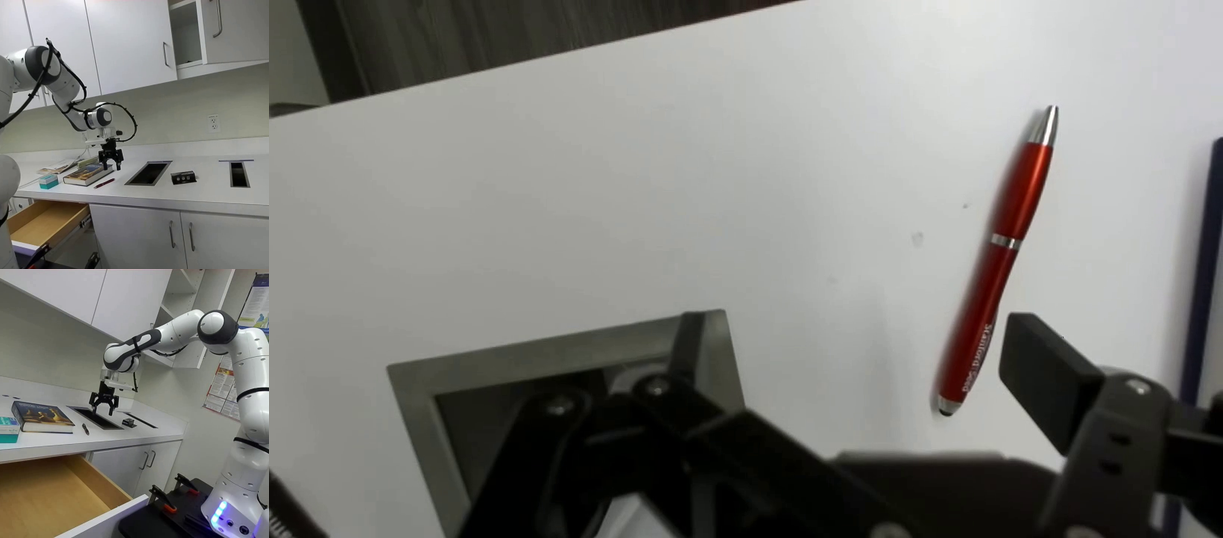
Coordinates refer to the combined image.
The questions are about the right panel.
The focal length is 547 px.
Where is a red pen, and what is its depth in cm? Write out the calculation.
Pixel: (996, 276)
Opposite edges: (943, 415), (1052, 106)
Apparent size = √((1052 − 943)² + (415 − 106)²) = 328 px
Physical size ≈ 13.8 cm
Distance from the camera = focal length × physical size ÷ apparent size = 547 × 13.8 ÷ 328 = 23.0 cm
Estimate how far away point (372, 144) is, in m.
0.24
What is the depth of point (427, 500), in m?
0.28
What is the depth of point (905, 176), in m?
0.23
